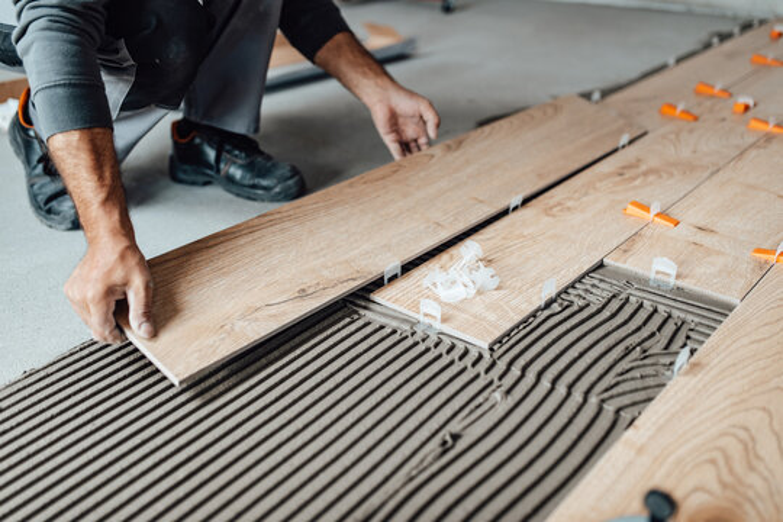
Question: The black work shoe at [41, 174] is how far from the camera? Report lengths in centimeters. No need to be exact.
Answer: Estimated at 184 cm.

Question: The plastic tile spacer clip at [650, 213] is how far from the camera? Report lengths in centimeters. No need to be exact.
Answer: Estimated at 161 cm.

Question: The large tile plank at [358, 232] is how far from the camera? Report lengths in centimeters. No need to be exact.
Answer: Estimated at 155 cm.

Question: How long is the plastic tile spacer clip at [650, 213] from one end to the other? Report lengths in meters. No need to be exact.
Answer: Estimated 0.09 m.

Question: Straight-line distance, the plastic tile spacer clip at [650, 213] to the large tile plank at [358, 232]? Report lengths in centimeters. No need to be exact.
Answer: I'd say 50 cm.

